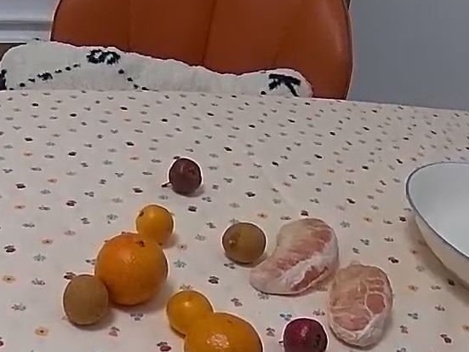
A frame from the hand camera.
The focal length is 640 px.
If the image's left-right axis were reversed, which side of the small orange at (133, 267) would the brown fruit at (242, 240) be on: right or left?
Left
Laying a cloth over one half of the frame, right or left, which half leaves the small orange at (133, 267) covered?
Left
